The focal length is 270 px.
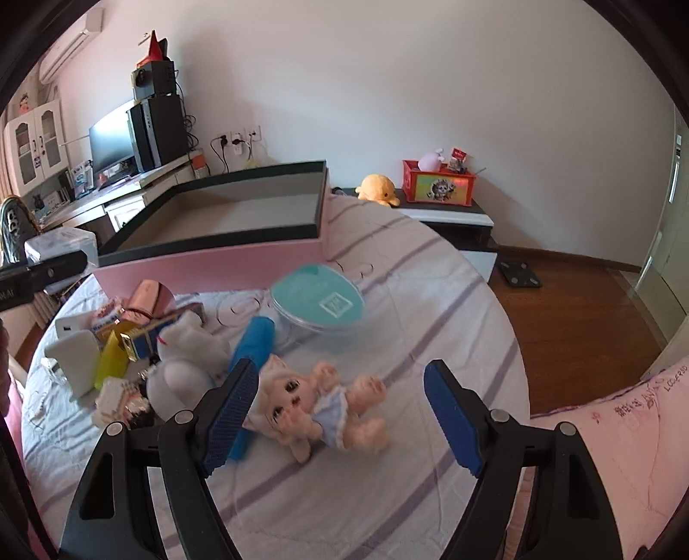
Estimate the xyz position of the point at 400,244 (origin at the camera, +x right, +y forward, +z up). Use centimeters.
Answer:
(6.5, 27.5, 5.5)

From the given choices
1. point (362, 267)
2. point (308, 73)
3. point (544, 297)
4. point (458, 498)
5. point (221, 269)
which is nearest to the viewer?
point (458, 498)

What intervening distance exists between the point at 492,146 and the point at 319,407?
154.1 cm

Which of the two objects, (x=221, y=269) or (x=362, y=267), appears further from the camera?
(x=362, y=267)

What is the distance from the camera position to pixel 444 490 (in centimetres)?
10.1

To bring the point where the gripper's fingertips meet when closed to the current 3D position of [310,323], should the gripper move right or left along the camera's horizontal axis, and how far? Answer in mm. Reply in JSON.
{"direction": "left", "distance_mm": 19}

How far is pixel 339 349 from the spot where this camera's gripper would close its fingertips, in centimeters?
4.9

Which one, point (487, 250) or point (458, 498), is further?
point (487, 250)

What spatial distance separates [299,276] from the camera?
0.190m

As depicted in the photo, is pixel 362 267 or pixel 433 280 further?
pixel 362 267

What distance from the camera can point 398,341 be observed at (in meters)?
0.180

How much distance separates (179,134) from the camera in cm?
100.7

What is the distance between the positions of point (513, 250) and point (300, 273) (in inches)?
69.29

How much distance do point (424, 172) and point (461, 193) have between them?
21.4 centimetres

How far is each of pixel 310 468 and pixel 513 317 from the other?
132.9 cm

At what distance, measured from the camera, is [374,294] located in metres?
0.218

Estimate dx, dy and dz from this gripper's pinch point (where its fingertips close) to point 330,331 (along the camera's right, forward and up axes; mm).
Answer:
(-6, 29, 15)

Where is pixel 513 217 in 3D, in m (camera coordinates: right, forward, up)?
(1.085, 1.340, 0.481)

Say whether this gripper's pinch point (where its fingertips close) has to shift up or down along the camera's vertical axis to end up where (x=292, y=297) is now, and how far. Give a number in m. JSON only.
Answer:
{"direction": "up", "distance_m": 0.035}

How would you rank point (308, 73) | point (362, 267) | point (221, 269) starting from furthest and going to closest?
point (308, 73)
point (362, 267)
point (221, 269)

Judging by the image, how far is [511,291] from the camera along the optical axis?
4.128ft

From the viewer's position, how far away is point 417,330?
18.6cm

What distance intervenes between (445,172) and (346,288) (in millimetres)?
1170

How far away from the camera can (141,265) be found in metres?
0.211

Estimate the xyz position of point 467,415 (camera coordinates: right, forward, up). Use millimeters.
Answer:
(41, 71, -38)

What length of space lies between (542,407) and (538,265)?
109.1cm

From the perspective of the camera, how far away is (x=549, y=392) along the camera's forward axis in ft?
2.585
